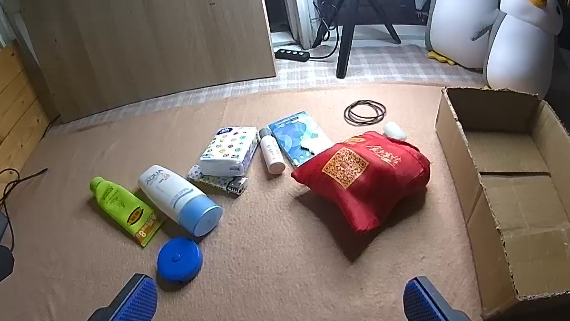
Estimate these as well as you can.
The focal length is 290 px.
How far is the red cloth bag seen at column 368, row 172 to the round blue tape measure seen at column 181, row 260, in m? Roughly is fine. 0.20 m
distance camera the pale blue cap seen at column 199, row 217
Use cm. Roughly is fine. 29 cm
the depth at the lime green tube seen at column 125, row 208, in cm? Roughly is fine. 34 cm
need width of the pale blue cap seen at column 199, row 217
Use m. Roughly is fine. 0.04 m
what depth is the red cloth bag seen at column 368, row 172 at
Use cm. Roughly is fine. 27 cm
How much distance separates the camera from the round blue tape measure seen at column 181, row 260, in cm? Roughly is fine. 28 cm
